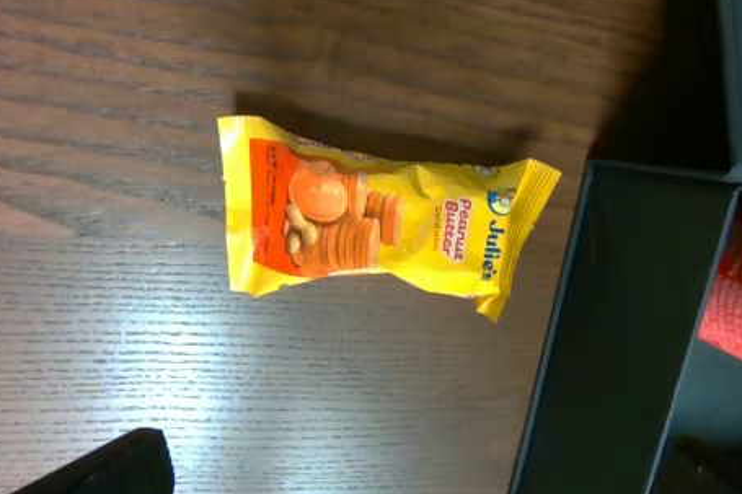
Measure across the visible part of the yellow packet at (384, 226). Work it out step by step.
Physical span ≈ 11.2 cm
Edges: (227, 202), (521, 247)
Span in pixels = √((521 - 227)² + (247 - 202)²) = 297 px
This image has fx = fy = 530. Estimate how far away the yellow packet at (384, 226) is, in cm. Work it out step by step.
Distance from the camera = focal length · physical span / span in pixels = 530 · 11.2 / 297 = 20.0 cm
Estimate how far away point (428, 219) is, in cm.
19.2
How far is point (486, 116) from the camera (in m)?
0.218
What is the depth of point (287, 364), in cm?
22.9
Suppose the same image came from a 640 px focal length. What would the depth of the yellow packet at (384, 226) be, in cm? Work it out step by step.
Distance from the camera = focal length · physical span / span in pixels = 640 · 11.2 / 297 = 24.1 cm
